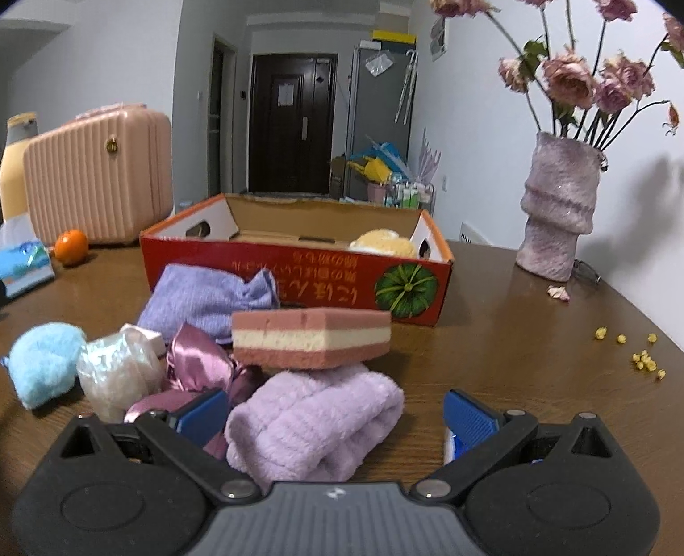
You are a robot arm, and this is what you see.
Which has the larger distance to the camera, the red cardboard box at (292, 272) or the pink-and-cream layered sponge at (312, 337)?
Looks like the red cardboard box.

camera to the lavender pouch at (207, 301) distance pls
Close to 264 mm.

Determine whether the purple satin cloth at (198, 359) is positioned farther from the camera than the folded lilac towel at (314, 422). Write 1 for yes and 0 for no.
1

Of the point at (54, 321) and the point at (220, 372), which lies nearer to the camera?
The point at (220, 372).

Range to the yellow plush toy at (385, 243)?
Close to 368 mm.

